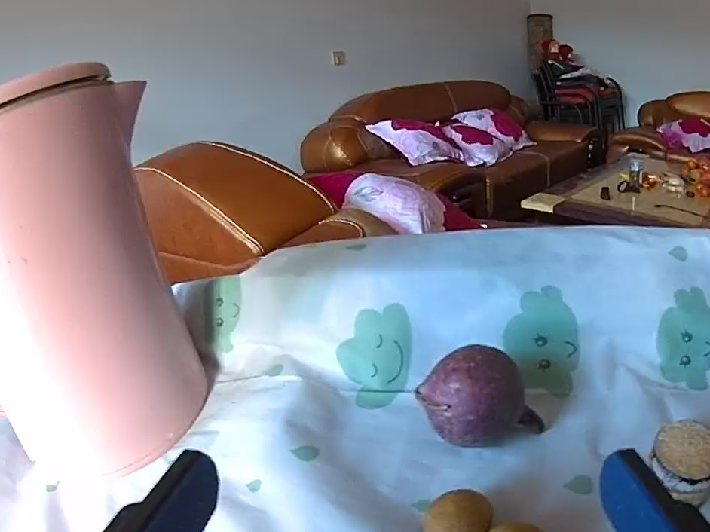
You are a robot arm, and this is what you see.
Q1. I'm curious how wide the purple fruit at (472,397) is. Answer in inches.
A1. 2 in

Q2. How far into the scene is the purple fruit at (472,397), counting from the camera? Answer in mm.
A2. 195 mm

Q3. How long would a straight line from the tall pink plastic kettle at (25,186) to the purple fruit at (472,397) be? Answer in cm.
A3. 22 cm

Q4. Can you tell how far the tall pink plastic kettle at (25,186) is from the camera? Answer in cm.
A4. 15 cm

